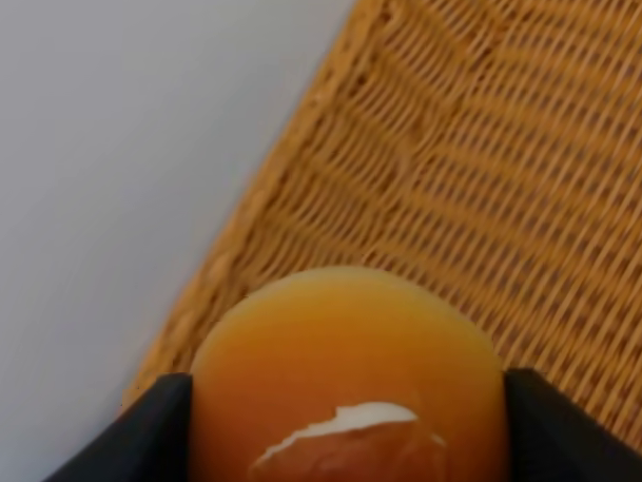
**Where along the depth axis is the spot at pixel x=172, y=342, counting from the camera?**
~228 mm

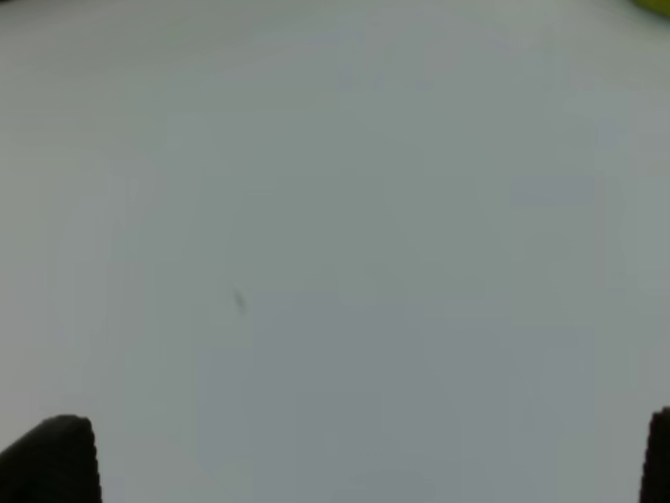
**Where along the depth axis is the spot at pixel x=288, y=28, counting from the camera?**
~415 mm

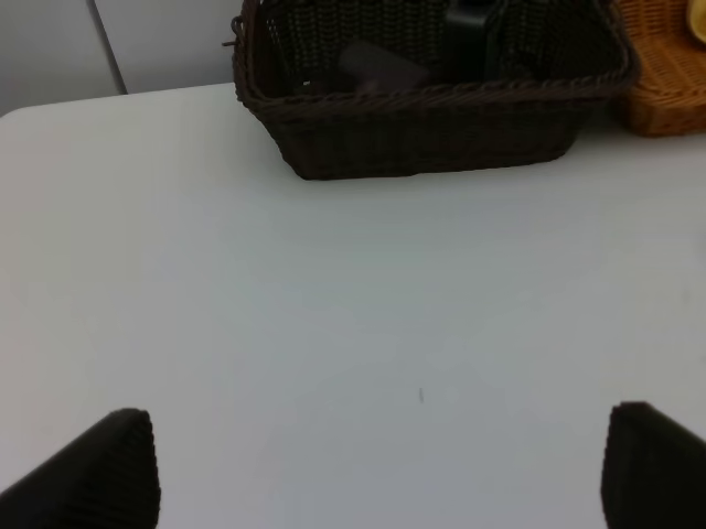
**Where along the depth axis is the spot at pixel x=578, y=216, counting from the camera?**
~529 mm

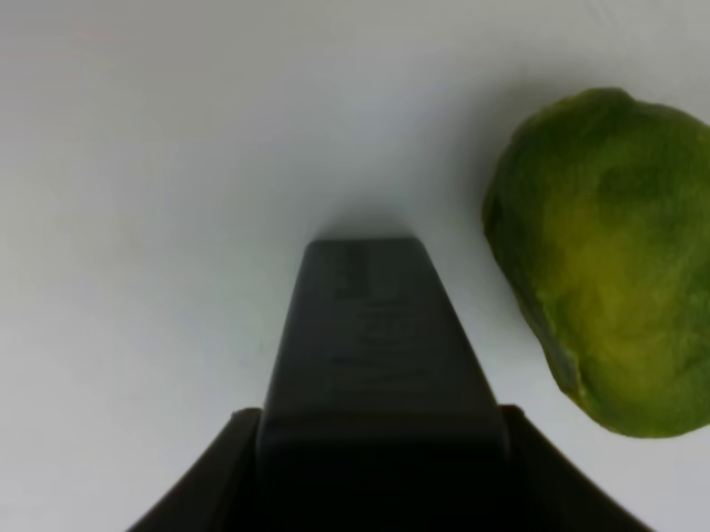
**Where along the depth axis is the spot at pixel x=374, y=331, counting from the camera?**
~125 mm

